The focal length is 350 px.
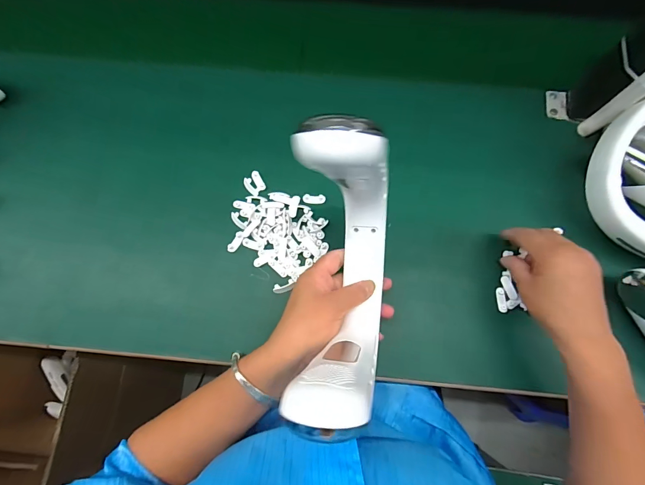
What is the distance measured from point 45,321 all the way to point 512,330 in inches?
21.49

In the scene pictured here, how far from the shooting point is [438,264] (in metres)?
0.435

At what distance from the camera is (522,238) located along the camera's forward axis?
1.229ft

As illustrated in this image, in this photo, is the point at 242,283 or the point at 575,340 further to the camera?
the point at 242,283

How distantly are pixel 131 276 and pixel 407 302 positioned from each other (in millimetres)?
337

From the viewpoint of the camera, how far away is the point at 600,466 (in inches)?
12.24

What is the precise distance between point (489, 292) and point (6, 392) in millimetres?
1093

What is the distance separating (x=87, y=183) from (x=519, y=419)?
4.049ft

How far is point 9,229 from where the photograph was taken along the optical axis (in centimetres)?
43.4

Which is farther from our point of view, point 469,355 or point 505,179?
point 505,179

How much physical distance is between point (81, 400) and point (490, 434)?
1126 millimetres

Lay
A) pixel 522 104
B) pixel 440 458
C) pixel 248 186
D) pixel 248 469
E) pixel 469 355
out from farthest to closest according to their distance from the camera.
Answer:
1. pixel 522 104
2. pixel 248 186
3. pixel 469 355
4. pixel 440 458
5. pixel 248 469

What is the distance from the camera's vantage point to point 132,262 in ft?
1.443

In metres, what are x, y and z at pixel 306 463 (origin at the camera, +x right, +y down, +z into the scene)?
(-0.012, 0.169, 0.272)

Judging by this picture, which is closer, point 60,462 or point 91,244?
point 91,244

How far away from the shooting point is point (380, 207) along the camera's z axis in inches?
13.61

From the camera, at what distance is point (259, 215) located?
0.437 m

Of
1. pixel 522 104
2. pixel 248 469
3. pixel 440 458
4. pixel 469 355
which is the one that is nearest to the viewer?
pixel 248 469

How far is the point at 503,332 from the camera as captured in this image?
412 millimetres

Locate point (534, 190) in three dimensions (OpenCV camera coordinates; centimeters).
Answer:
(27.2, -6.6, 45.8)

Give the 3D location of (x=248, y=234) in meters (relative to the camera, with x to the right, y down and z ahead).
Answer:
(-0.092, -0.010, 0.432)

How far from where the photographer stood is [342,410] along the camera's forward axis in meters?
0.195

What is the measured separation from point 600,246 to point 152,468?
526 mm
